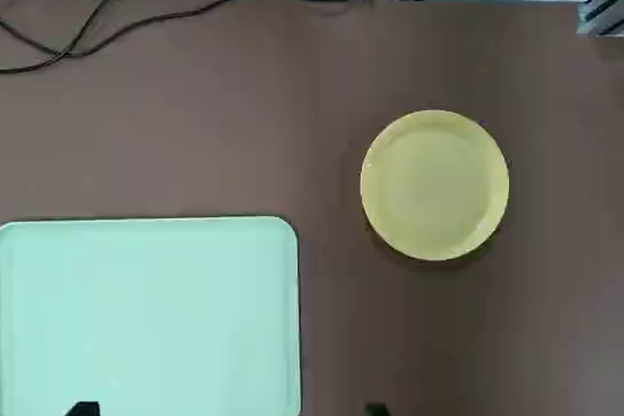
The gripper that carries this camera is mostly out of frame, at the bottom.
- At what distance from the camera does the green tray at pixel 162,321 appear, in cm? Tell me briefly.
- 55.5 cm, roughly.
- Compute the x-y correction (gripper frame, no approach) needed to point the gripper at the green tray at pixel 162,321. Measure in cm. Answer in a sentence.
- The gripper should go 11.7 cm to the left and 7.0 cm down.
